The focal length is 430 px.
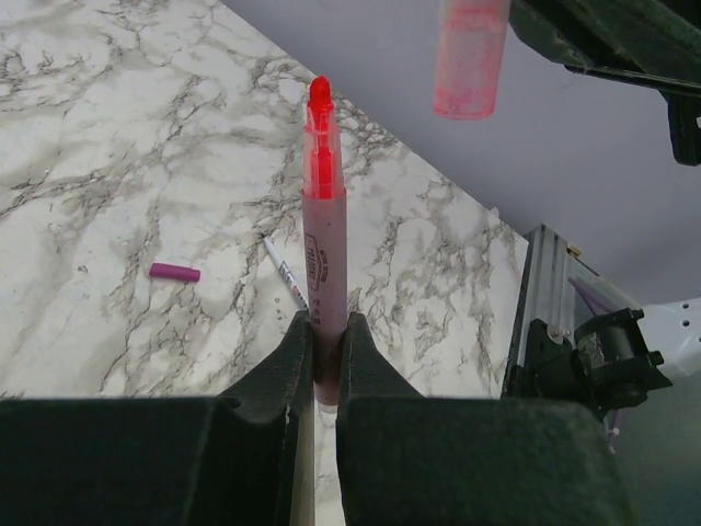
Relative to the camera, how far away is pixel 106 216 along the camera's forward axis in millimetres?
382

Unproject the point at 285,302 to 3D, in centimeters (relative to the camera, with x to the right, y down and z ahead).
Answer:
(-6.8, 3.4, 42.5)

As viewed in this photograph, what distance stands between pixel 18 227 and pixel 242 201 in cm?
19.8

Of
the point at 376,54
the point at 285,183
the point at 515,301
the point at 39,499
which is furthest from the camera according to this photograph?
the point at 376,54

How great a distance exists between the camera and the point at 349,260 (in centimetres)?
49.4

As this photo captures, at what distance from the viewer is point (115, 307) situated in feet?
1.137

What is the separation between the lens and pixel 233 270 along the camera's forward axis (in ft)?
1.363

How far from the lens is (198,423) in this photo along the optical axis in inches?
1.37

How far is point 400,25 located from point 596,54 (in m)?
0.573

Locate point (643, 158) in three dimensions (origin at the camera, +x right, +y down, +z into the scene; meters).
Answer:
(0.415, -0.158, 0.608)

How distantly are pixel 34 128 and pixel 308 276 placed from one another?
1.372ft

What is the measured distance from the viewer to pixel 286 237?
0.468 meters

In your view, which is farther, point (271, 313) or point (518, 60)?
point (518, 60)

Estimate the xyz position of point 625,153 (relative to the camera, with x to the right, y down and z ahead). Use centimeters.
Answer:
(39.2, -16.5, 61.3)

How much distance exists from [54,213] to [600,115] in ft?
2.176

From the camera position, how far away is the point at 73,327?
32.4 centimetres

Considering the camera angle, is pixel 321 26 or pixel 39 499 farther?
pixel 321 26

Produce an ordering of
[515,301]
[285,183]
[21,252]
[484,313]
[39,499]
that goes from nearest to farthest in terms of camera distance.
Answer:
[39,499], [21,252], [285,183], [484,313], [515,301]

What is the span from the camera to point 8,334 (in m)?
0.302

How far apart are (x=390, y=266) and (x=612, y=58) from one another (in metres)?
0.414

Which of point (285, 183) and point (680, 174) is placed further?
point (680, 174)

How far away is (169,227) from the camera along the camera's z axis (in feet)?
1.333

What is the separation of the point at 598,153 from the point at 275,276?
0.511m
